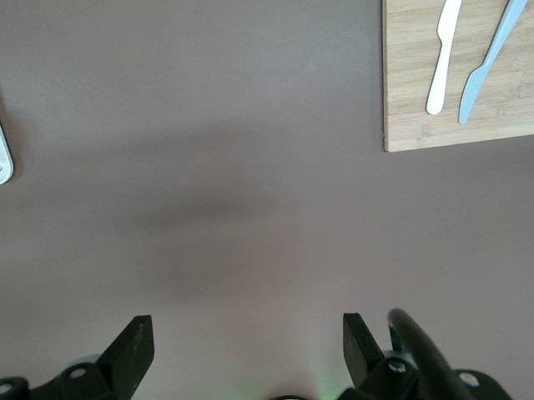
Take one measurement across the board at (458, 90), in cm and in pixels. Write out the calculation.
Physical size ≈ 16.5 cm
Opposite edges: (458, 22), (458, 143)
Apparent size = 143 − 22 = 121 px
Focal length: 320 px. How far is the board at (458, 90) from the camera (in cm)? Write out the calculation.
Depth = focal length × physical size ÷ apparent size = 320 × 16.5 ÷ 121 = 43.6 cm
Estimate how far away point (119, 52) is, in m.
0.44
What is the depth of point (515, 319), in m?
0.60
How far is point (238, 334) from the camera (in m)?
0.60
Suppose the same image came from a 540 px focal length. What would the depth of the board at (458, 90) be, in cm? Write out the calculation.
Depth = focal length × physical size ÷ apparent size = 540 × 16.5 ÷ 121 = 73.6 cm
